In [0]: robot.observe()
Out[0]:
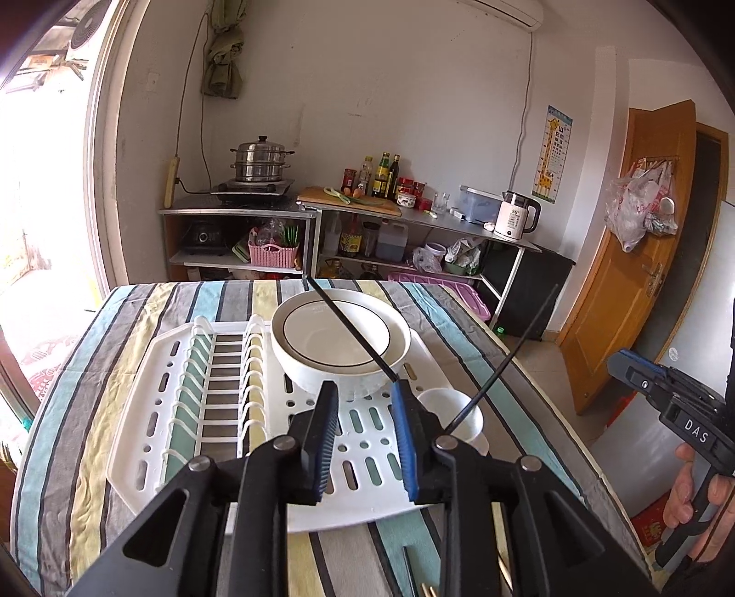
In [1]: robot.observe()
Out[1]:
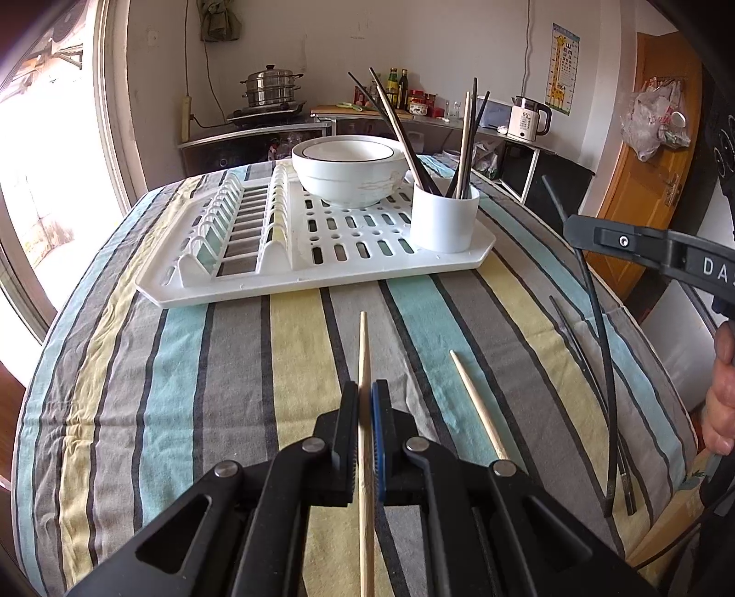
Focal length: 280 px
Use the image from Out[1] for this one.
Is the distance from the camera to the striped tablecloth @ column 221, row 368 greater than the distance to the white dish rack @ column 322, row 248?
No.
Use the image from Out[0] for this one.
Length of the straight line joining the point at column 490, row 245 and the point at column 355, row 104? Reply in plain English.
It's about 1.15 metres.
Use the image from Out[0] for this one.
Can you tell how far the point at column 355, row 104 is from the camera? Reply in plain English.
The camera is 1.21 metres from the point at column 355, row 104.
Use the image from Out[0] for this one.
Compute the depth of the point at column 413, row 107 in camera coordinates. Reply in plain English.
That's 1.23 metres.
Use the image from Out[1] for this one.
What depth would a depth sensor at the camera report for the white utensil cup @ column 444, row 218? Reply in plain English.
About 0.25 metres.
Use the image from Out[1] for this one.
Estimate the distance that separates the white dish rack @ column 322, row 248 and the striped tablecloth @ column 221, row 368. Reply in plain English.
They're about 0.15 metres apart.
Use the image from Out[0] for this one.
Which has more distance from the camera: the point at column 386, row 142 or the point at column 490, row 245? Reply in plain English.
The point at column 490, row 245, I'd say.
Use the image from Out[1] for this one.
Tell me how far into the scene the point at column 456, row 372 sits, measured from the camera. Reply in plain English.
0.19 metres or so.
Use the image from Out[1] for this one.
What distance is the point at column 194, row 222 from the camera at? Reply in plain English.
Close to 0.32 metres.
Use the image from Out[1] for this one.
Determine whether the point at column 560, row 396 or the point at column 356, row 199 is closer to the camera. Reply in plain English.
The point at column 560, row 396 is nearer.
